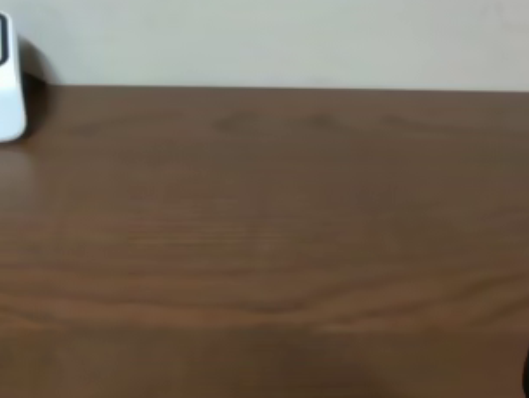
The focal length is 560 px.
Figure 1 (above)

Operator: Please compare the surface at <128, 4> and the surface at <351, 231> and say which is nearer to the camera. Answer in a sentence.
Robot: Looking at the surface at <128, 4> and the surface at <351, 231>, the camera sits closer to the surface at <351, 231>.
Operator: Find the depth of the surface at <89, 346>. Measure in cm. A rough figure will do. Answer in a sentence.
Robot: The camera depth at the surface at <89, 346> is 30 cm.
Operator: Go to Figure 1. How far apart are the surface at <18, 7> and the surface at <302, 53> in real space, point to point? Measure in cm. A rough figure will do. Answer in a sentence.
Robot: A straight line from the surface at <18, 7> to the surface at <302, 53> would be 30 cm long.
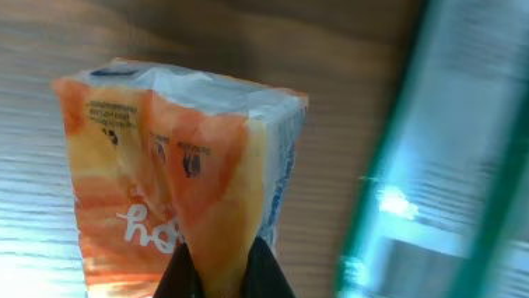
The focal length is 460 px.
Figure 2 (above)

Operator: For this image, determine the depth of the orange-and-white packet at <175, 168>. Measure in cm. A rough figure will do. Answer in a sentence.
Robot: The camera is separated from the orange-and-white packet at <175, 168> by 8 cm.
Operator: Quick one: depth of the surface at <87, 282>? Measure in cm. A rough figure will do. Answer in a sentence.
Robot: The camera sees the surface at <87, 282> at a depth of 12 cm.
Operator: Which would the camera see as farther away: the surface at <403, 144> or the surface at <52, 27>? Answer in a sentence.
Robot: When the surface at <403, 144> and the surface at <52, 27> are compared by camera distance, the farther is the surface at <403, 144>.
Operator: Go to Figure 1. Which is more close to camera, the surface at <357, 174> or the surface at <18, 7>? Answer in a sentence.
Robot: From the camera's viewpoint, the closer of the surface at <357, 174> and the surface at <18, 7> is the surface at <357, 174>.
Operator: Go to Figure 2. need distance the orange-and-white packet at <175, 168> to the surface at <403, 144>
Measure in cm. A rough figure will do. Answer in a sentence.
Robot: As the crow flies, the orange-and-white packet at <175, 168> to the surface at <403, 144> is 16 cm.
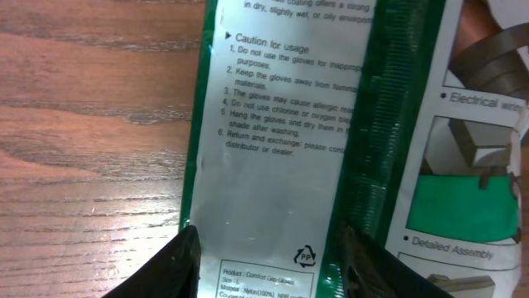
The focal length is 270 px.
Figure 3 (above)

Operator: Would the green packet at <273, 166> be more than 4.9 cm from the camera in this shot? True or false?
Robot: True
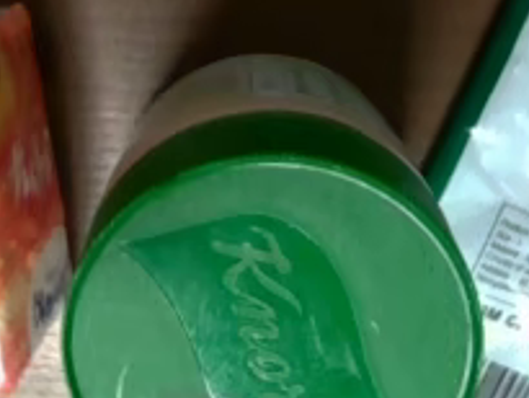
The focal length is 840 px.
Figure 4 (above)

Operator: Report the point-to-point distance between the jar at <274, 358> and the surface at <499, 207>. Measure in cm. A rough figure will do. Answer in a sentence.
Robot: The estimated distance from the surface at <499, 207> to the jar at <274, 358> is 10 cm.
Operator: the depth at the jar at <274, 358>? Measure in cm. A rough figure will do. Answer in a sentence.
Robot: Looking through the camera, the jar at <274, 358> is about 12 cm away.
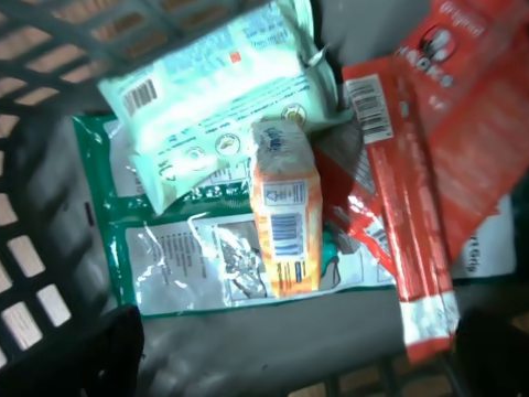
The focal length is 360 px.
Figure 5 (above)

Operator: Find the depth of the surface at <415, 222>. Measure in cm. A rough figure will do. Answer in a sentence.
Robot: Relative to the camera, the surface at <415, 222> sits at a depth of 17 cm.
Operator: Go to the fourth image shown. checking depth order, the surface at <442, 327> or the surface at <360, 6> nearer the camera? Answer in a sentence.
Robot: From the camera's viewpoint, the closer of the surface at <442, 327> and the surface at <360, 6> is the surface at <442, 327>.
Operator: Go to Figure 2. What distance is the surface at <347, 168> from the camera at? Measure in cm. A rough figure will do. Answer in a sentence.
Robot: Relative to the camera, the surface at <347, 168> sits at a depth of 22 cm.
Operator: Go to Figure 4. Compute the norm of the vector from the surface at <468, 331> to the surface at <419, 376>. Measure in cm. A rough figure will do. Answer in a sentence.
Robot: The surface at <468, 331> and the surface at <419, 376> sit about 1 cm from each other.
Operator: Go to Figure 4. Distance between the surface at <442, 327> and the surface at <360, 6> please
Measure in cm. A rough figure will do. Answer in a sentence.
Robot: Taking depth into account, the surface at <442, 327> and the surface at <360, 6> are 10 cm apart.
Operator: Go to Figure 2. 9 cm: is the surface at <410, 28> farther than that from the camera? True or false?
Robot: True
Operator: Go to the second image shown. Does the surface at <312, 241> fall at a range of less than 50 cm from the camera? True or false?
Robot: True
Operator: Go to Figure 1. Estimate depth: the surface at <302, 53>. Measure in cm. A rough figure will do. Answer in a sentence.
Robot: The surface at <302, 53> lies at roughly 59 cm from the camera.
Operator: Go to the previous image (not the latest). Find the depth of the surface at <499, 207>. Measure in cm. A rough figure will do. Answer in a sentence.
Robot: From the lens, the surface at <499, 207> is about 20 cm away.
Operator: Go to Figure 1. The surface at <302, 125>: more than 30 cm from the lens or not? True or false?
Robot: True
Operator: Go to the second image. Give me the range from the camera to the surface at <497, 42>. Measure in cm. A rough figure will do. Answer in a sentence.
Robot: The picture puts the surface at <497, 42> at a depth of 21 cm.
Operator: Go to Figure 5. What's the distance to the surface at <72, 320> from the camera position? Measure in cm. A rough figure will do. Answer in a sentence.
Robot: The surface at <72, 320> lies at roughly 24 cm from the camera.
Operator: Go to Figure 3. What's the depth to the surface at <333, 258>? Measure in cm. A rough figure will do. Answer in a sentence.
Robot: The surface at <333, 258> has a depth from the camera of 10 cm.
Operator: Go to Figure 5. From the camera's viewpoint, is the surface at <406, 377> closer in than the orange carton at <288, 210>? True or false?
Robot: False
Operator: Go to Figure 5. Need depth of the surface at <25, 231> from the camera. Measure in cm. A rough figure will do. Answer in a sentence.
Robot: The range from the camera to the surface at <25, 231> is 24 cm.
